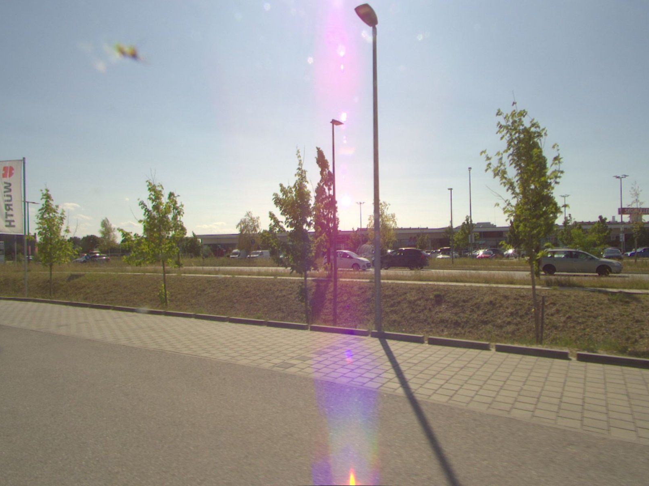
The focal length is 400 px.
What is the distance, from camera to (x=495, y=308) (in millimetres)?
12846

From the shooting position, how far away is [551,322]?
1138 cm

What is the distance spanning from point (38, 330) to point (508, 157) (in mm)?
11472

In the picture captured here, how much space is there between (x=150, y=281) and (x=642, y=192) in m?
37.1

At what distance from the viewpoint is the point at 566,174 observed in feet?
31.6

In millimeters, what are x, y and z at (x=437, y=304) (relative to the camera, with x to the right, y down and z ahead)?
(4037, 2138, 14056)

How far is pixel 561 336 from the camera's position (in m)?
10.9

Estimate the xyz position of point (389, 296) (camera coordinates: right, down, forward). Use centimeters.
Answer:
(254, 202, 1544)

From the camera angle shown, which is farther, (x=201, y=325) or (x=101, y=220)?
(x=101, y=220)

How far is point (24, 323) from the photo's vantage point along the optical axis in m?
9.10

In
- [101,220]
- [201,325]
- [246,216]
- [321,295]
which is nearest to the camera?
[201,325]

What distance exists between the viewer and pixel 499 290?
13.7 m

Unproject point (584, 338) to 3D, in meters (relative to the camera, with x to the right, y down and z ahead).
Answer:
(7.01, 2.48, 10.38)

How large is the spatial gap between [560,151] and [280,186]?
864 centimetres

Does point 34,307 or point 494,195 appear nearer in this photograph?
point 494,195

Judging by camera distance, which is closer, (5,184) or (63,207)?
(63,207)

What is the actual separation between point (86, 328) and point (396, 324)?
9.32 metres

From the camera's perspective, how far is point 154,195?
1699 cm

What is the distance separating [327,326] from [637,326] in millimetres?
9443

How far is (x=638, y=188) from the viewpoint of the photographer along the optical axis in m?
31.3

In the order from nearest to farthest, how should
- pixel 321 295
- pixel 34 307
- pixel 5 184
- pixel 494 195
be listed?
pixel 494 195 → pixel 34 307 → pixel 321 295 → pixel 5 184

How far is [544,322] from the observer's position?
9989mm

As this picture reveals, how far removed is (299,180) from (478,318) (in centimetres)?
743
